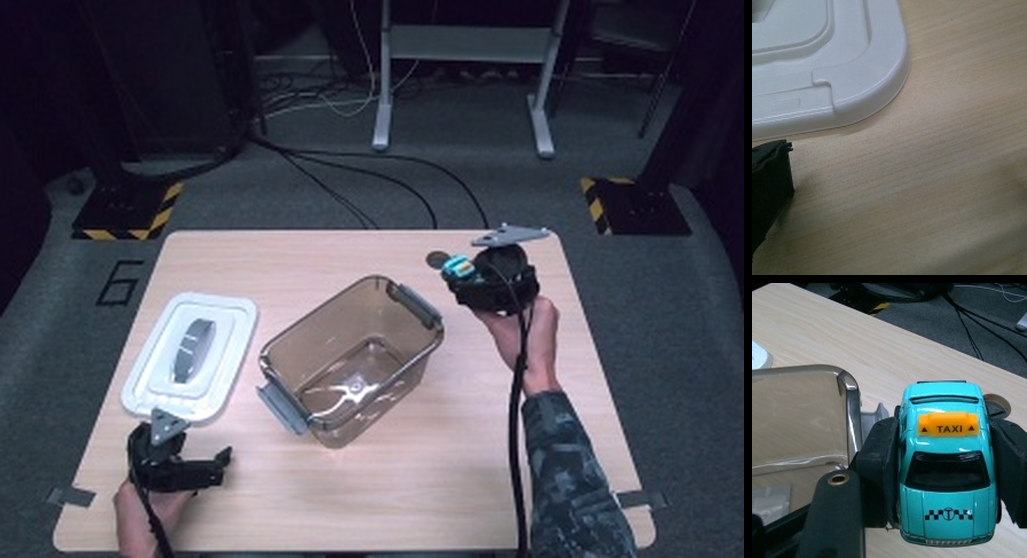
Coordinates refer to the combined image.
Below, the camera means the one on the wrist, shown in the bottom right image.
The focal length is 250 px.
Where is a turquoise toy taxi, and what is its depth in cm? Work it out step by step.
Position in the image: (946, 466)
Edge pixels: (899, 463), (993, 463)
Size in pixels = 993 - 899 = 94 px
Physical size ≈ 3.2 cm
Depth = focal length × physical size / size in pixels = 250 × 3.2 / 94 = 8.5 cm
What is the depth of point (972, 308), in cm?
172.2
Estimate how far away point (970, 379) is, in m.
0.404
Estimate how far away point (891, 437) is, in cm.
8.5
